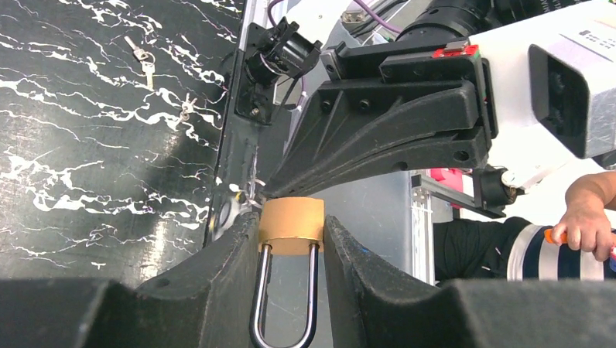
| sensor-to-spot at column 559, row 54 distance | 13.1 centimetres |
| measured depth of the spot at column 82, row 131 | 42.8 centimetres |
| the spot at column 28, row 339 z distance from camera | 2.9 centimetres |
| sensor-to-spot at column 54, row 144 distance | 40.5 centimetres |
